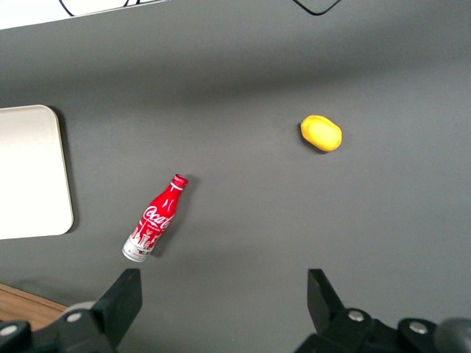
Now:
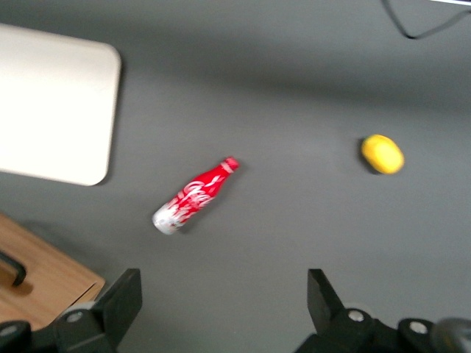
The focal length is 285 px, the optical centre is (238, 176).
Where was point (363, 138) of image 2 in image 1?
[300, 123]
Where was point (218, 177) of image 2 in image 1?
[170, 197]
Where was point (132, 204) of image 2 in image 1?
[104, 241]
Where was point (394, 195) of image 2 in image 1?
[348, 169]
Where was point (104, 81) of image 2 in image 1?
[50, 136]
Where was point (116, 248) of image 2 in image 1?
[101, 286]
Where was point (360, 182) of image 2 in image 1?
[311, 164]
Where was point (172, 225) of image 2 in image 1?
[140, 252]
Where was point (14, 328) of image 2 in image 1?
on the gripper
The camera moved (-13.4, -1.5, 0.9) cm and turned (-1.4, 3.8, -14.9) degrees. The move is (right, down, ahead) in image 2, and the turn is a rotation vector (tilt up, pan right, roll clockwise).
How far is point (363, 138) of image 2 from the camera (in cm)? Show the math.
Same point in image 1: (300, 123)
Lens distortion: small
With the camera's turn undone = (300, 123) rotated by (1.4, -3.8, 14.9) degrees = (293, 132)
Shift in x = 293 - 363 = -70 px
Pixels from centre = 293 - 238 = 55 px
Depth = (focal length * move right - pixels from centre * move ahead) / shift = (285 * (-13.4) - 55 * 0.9) / (-70) = (-3819 - 49.5) / (-70) = -3868.5 / (-70) = 55.3 cm
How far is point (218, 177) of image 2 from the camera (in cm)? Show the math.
Same point in image 1: (170, 197)
Lens distortion: small
With the camera's turn undone = (170, 197) rotated by (1.4, -3.8, 14.9) degrees = (148, 169)
Shift in x = 148 - 218 = -70 px
Pixels from centre = 148 - 238 = -90 px
Depth = (focal length * move right - pixels from centre * move ahead) / shift = (285 * (-13.4) - (-90) * 0.9) / (-70) = (-3819 - (-81)) / (-70) = -3738 / (-70) = 53.4 cm
